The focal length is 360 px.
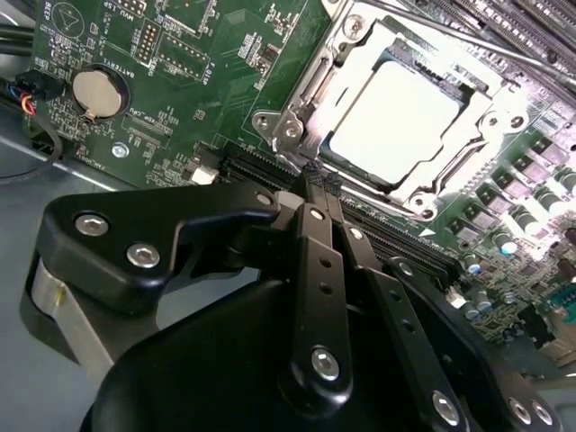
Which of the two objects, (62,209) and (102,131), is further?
(102,131)

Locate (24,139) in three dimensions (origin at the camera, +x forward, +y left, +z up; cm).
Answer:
(16.4, 12.1, 3.5)

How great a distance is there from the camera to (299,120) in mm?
150

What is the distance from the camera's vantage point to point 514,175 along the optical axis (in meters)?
0.165

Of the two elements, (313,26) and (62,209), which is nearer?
(62,209)

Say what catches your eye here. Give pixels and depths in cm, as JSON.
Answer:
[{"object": "cpu cover", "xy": [486, 118], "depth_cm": 14.4}]

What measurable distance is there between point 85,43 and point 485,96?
16.1 cm

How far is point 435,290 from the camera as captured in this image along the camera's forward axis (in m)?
0.113

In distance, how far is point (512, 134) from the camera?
15.4 cm

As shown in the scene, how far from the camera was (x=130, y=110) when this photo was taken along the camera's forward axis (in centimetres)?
15.6

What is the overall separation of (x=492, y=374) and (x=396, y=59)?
0.358 ft

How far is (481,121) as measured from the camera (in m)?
0.145

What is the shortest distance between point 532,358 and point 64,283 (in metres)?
0.248

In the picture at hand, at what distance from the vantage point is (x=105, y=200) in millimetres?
81

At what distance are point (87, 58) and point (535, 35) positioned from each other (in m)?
0.174

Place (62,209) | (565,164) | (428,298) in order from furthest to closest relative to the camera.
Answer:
(565,164) > (428,298) > (62,209)

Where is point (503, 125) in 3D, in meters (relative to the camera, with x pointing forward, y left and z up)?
(0.149, -0.091, 0.037)

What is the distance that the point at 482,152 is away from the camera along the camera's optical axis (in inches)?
6.15
